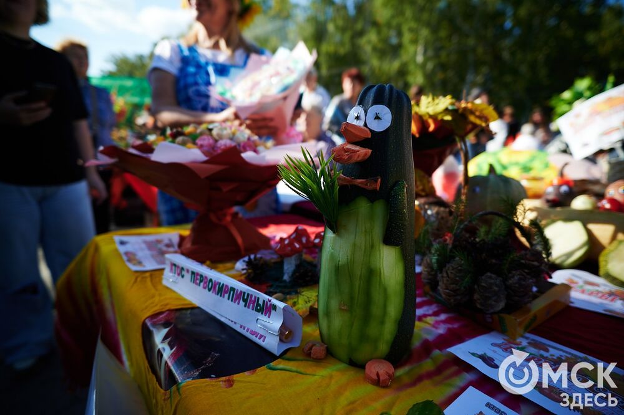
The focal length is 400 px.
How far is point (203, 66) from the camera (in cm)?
127.4
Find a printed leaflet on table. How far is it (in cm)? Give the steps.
Location: (146, 250)
Edge pixels: (119, 252), (177, 247)
Size in pixels = √((177 − 119)² + (252 − 247)²) = 58 px
Actual size ≈ 14.4 cm
Distance from the camera = focal length × actual size ÷ size in pixels = 400 × 14.4 ÷ 58 = 99.3 cm
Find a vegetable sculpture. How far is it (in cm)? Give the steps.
Location: (365, 229)
Edge pixels: (365, 364), (367, 87)
Size in pixels = √((367 − 365)² + (364 − 87)²) = 277 px
Actual size ≈ 35.9 cm
Distance from the camera = focal length × actual size ÷ size in pixels = 400 × 35.9 ÷ 277 = 51.8 cm
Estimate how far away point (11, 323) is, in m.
1.415
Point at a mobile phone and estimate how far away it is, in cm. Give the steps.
Location: (38, 93)
Edge pixels: (15, 101), (57, 88)
Size in pixels = √((57 − 15)² + (101 − 88)²) = 44 px
Actual size ≈ 12.7 cm
Distance from the camera = focal length × actual size ÷ size in pixels = 400 × 12.7 ÷ 44 = 115.5 cm
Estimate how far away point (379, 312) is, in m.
0.507
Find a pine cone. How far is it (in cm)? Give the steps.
Location: (454, 283)
Edge pixels: (453, 259), (455, 306)
Size in pixels = √((455 − 453)² + (306 − 259)²) = 47 px
Actual size ≈ 7.3 cm
Distance from the camera = focal length × actual size ÷ size in pixels = 400 × 7.3 ÷ 47 = 62.1 cm
